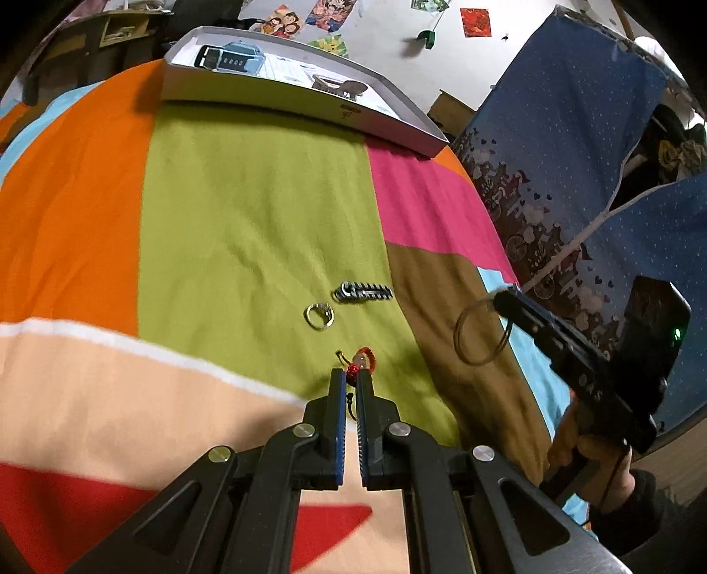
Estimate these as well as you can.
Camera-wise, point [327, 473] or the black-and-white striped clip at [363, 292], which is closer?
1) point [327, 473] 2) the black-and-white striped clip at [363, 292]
1
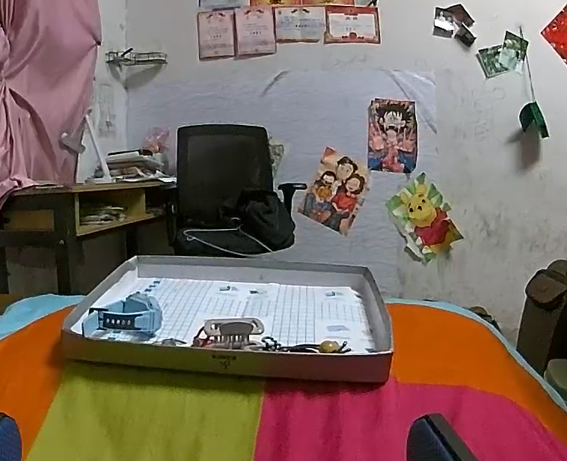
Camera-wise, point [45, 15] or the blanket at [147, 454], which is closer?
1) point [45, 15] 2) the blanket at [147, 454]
2
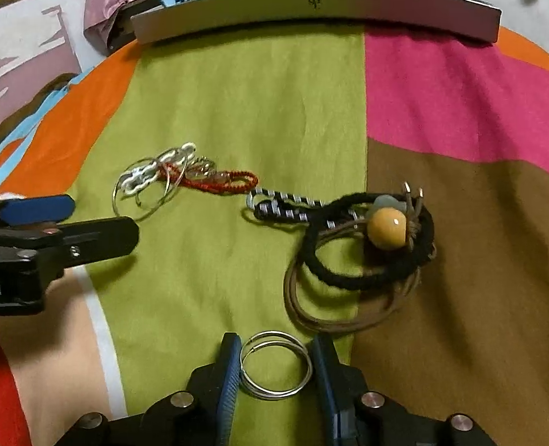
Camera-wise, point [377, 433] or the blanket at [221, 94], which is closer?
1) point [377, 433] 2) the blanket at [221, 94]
1
